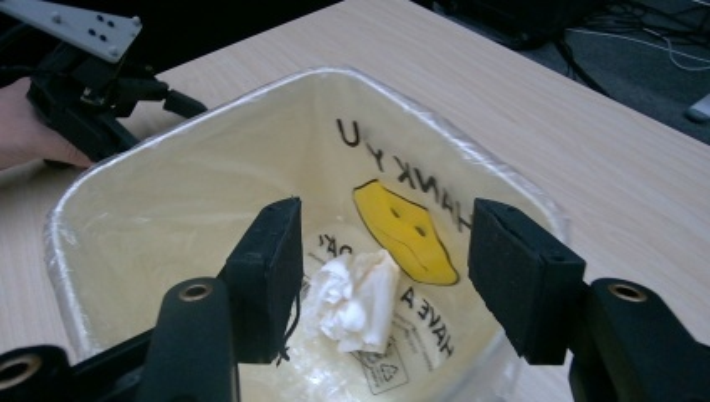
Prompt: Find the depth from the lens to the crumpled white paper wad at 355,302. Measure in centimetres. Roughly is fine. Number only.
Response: 23

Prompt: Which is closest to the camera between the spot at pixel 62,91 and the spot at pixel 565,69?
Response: spot at pixel 62,91

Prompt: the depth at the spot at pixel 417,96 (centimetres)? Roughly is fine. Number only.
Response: 41

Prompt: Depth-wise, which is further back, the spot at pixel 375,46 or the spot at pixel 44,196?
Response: spot at pixel 375,46

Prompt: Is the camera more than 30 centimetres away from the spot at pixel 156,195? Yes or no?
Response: no

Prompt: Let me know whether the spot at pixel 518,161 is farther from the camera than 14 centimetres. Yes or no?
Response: yes

